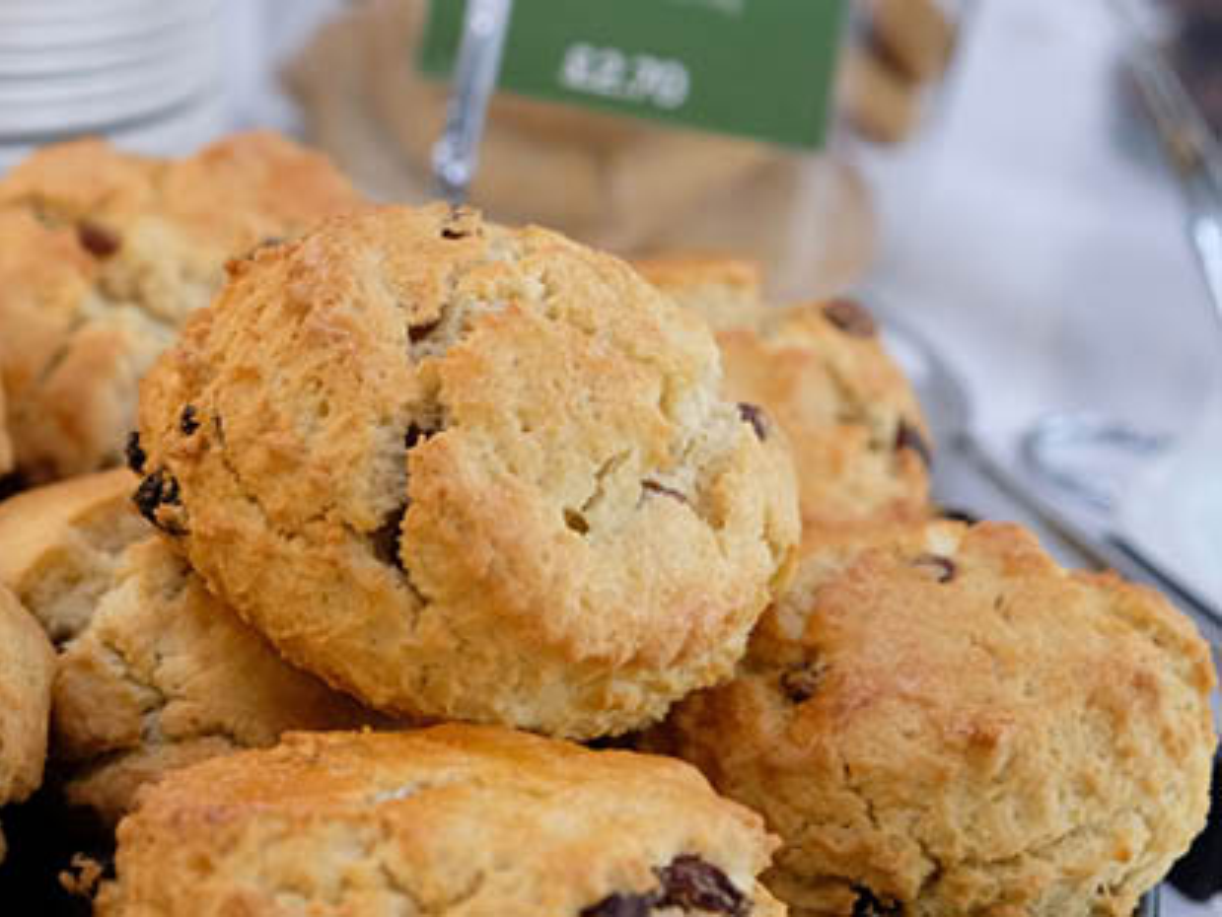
How much is the width of the scone at (468,471)? Round it. Answer: about 8 cm
